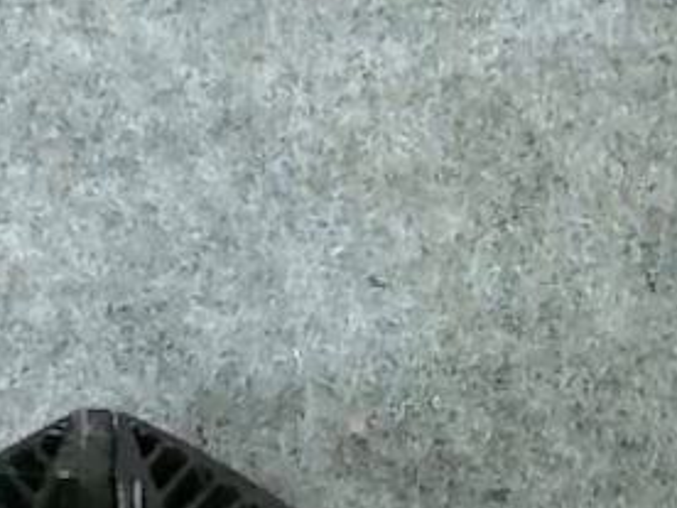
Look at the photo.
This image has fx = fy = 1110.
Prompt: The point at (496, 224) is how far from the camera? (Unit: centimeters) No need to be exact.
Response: 16

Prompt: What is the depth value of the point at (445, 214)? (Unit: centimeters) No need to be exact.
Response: 16

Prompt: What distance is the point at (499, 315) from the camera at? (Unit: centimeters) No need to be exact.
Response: 16

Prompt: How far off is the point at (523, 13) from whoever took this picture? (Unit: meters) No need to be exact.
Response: 0.17

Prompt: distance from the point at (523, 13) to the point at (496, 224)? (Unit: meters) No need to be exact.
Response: 0.03

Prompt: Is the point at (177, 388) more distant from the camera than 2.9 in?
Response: Yes

